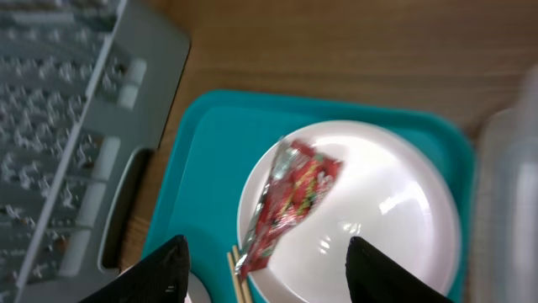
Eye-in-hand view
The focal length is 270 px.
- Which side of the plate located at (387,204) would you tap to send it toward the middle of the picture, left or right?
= right
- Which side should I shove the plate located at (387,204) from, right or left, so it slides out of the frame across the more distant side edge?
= right
